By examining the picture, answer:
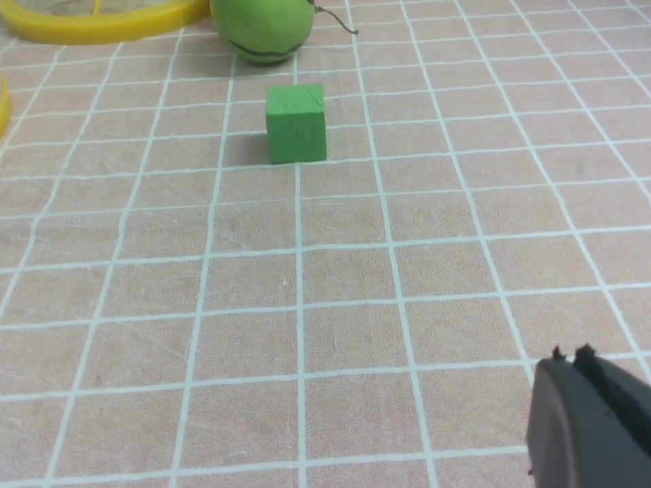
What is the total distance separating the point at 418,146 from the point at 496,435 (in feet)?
0.657

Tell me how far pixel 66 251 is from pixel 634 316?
285 mm

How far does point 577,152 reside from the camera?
0.371m

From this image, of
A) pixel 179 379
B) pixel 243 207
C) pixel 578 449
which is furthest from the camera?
pixel 243 207

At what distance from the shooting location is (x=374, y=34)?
0.504 metres

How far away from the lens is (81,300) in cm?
30.5

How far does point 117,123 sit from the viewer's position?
1.399 ft

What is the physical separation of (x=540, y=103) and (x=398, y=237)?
0.537ft

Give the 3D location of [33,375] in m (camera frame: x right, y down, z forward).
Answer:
(-0.130, 0.058, 0.274)

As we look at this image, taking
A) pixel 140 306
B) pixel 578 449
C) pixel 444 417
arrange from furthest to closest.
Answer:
1. pixel 140 306
2. pixel 444 417
3. pixel 578 449

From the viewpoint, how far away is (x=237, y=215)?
347 mm

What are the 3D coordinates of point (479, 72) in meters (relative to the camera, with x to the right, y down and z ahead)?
(0.112, -0.124, 0.448)

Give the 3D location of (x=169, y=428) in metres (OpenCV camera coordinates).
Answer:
(-0.063, 0.075, 0.251)

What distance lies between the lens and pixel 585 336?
0.889 feet

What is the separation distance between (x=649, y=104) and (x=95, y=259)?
1.166ft

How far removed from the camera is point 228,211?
350 mm

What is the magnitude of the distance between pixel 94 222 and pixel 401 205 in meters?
0.173

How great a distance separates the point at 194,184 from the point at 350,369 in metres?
0.164

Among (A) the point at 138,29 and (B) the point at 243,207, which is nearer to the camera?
(B) the point at 243,207

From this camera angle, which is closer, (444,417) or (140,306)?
(444,417)

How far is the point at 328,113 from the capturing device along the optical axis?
42.1cm

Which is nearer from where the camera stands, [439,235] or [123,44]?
[439,235]

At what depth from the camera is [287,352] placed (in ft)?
0.902
